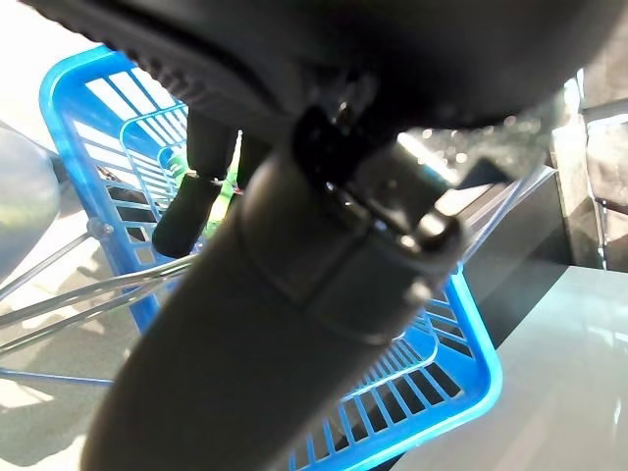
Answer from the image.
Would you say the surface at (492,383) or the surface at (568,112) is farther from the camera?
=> surface at (568,112)
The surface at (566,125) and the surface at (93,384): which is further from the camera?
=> surface at (566,125)
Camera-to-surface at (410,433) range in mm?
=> 277
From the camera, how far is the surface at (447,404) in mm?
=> 286
